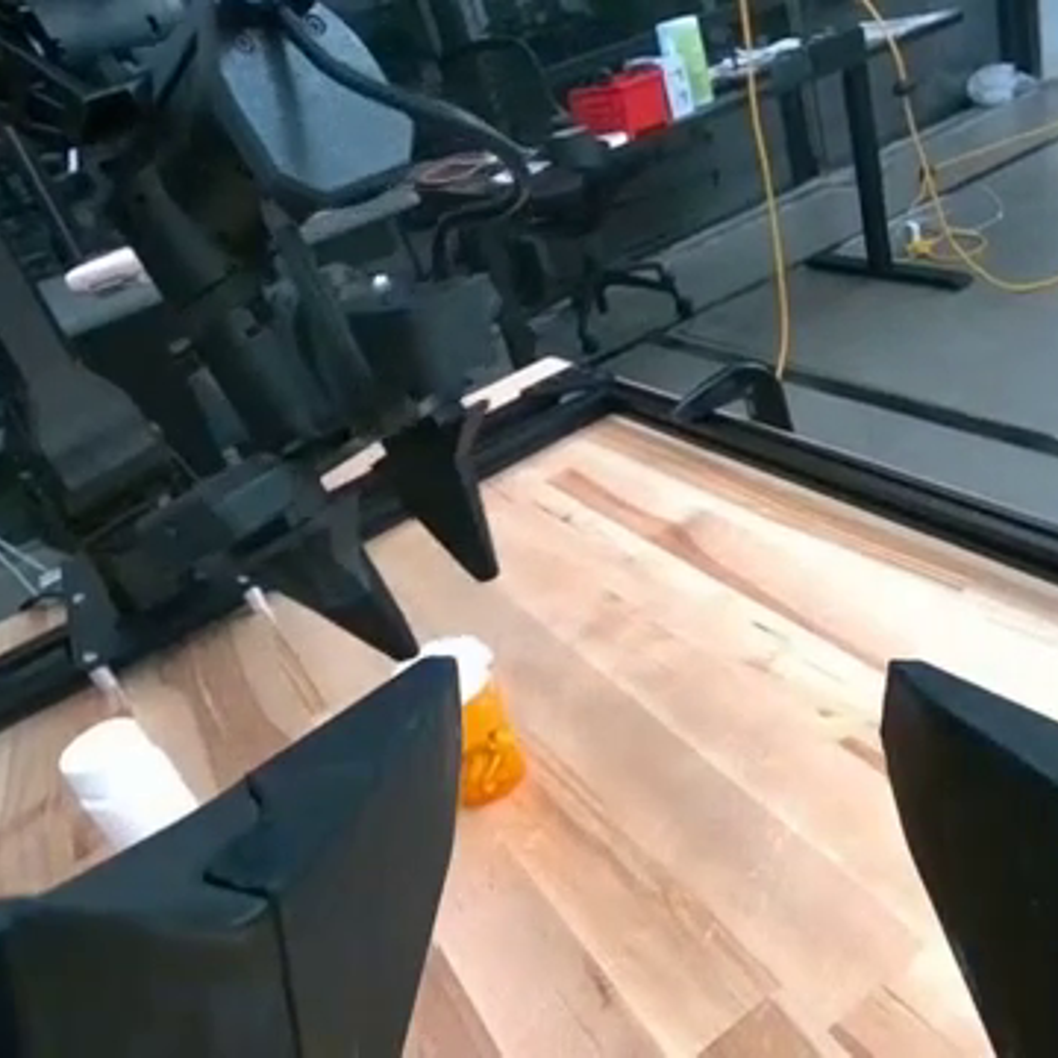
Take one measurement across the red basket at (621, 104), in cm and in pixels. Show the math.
Physical span: about 24.7 cm
Edge pixels: (576, 121), (666, 93)
Span in pixels = sqrt((666 - 576)^2 + (121 - 93)^2) = 94 px
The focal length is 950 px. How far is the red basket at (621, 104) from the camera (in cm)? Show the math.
Distance = focal length * physical span / span in pixels = 950 * 24.7 / 94 = 249.6 cm
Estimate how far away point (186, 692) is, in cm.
58.6
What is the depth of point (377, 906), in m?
0.076
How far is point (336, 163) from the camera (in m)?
0.291
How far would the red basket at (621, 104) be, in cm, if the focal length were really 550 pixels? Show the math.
Distance = focal length * physical span / span in pixels = 550 * 24.7 / 94 = 144.5 cm
